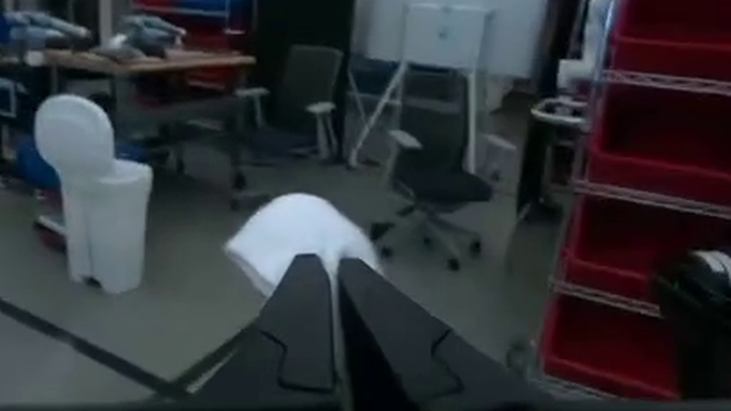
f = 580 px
| distance camera to the spot at pixel (104, 392) | 6.1 feet |
| spatial distance the spot at pixel (599, 252) to the spot at pixel (397, 327) | 6.1 feet |
| camera range to the spot at pixel (599, 252) | 6.0 feet |
